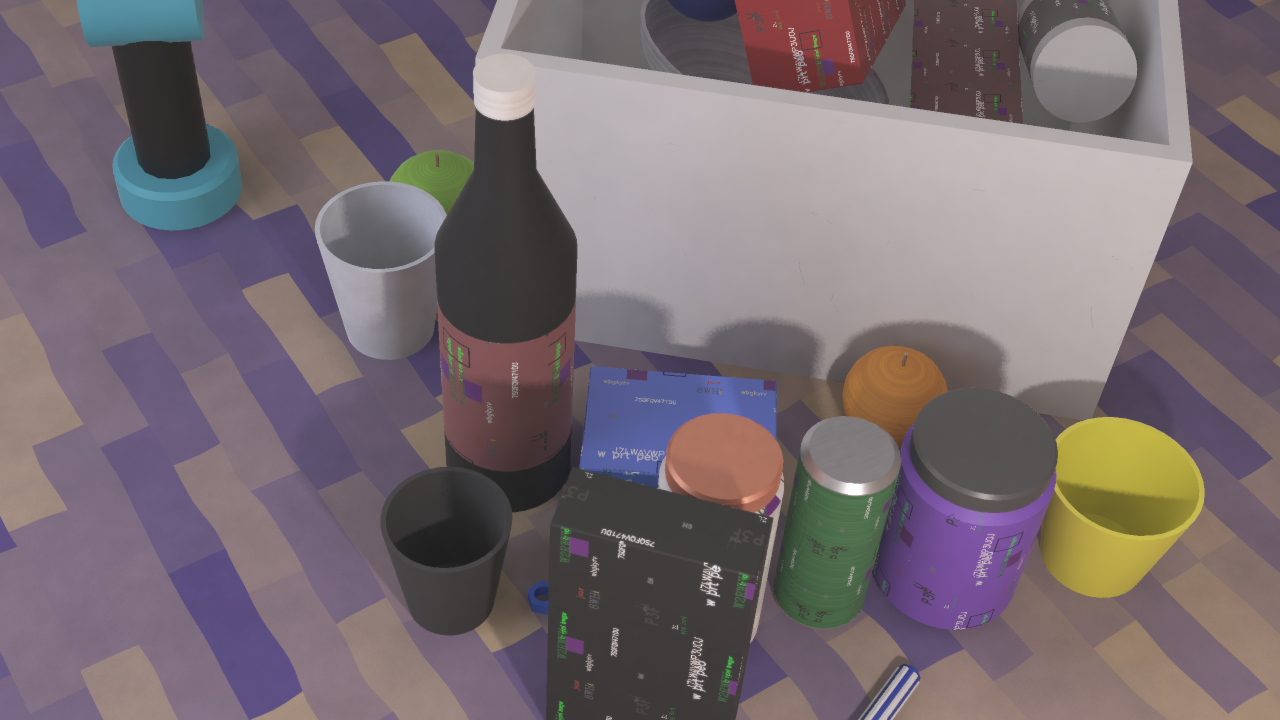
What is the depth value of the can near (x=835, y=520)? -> 872 millimeters
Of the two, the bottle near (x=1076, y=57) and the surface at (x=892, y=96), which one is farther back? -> The surface at (x=892, y=96)
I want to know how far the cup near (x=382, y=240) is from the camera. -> 1077 millimeters
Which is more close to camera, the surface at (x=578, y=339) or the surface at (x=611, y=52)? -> The surface at (x=578, y=339)
